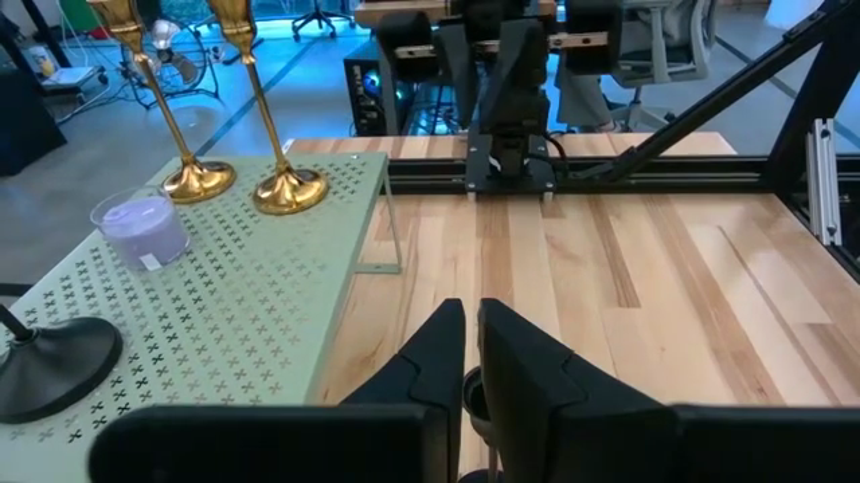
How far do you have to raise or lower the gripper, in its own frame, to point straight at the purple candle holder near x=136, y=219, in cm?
The TCP, moving up or down in the gripper's frame to center on the purple candle holder near x=136, y=219, needs to go 3.3 centimetres down.
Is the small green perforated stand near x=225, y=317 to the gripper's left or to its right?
Pretty sure it's left.
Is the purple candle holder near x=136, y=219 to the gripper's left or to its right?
Pretty sure it's left.
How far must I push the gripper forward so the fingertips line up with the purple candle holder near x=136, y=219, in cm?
Around 20.3 centimetres forward.
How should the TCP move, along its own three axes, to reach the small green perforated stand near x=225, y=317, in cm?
It's 14.8 centimetres left, 8.7 centimetres down and 15.6 centimetres forward.
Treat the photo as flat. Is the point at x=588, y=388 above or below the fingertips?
The point at x=588, y=388 appears below the fingertips in the photo.
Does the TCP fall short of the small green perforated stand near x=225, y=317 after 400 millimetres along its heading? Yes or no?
no
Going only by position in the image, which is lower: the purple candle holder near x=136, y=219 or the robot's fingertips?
The robot's fingertips are lower in the image.
